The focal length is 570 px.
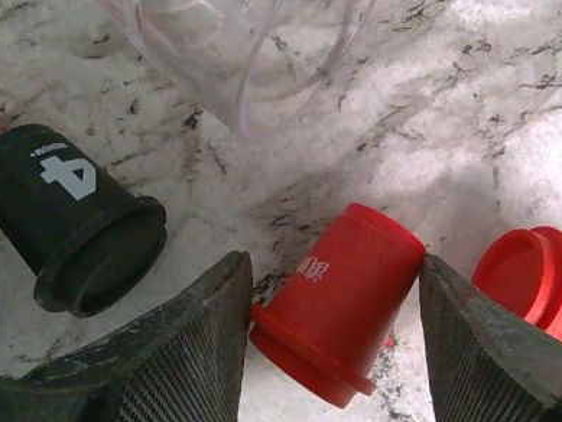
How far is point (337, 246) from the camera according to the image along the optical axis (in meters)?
0.136

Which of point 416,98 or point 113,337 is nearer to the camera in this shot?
point 113,337

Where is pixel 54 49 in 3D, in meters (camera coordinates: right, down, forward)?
(-0.063, -0.045, 0.164)

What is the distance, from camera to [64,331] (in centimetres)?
16.6

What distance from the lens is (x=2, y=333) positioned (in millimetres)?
167

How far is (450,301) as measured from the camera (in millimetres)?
106

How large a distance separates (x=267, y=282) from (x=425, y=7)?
9.0cm

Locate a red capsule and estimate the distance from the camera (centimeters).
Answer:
(340,308), 12.9 centimeters

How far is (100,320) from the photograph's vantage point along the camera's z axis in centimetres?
16.5

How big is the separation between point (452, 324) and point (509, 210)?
6.8 cm

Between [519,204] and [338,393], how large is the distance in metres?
0.075

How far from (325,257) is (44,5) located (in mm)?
107

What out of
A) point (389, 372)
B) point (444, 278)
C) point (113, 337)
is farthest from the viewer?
point (389, 372)

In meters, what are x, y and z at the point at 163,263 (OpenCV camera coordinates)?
(-0.032, 0.015, 0.164)

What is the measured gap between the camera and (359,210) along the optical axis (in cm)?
14.2

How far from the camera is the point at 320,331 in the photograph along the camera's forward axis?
0.128m

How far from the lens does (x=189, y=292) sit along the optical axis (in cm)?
11.5
